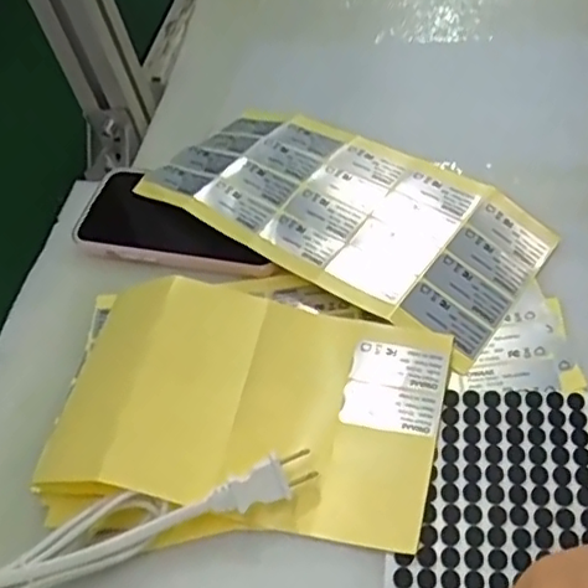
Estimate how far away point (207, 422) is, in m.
0.379
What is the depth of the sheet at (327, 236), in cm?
49.5
